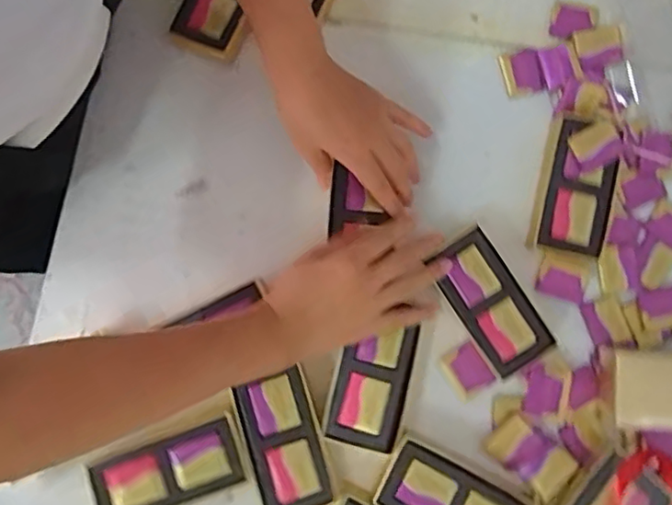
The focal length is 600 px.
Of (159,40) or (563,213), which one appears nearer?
(563,213)

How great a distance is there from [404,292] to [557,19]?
0.282 metres

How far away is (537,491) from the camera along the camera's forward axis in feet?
1.605

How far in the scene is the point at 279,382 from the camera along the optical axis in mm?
478

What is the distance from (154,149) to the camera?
52.8cm

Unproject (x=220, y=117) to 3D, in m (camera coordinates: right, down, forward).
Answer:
(-0.104, -0.122, 0.531)

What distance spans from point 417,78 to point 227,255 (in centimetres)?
22.8

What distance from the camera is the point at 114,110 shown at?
527 millimetres

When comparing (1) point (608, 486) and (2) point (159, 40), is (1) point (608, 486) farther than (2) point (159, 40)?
No

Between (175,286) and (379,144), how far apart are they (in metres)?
0.217

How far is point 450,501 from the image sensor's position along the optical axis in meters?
0.470

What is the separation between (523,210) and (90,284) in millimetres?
373

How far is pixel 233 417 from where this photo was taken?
0.478 metres

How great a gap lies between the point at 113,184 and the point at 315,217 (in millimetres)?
177

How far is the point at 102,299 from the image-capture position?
0.521 meters

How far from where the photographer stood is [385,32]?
517mm

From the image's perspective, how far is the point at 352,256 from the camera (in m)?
0.440

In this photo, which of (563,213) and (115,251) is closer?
(563,213)

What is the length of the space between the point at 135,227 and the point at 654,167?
448mm

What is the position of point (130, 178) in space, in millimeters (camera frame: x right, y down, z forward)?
(-178, -66, 526)

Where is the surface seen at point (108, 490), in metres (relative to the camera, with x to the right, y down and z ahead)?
(-0.169, 0.175, 0.481)
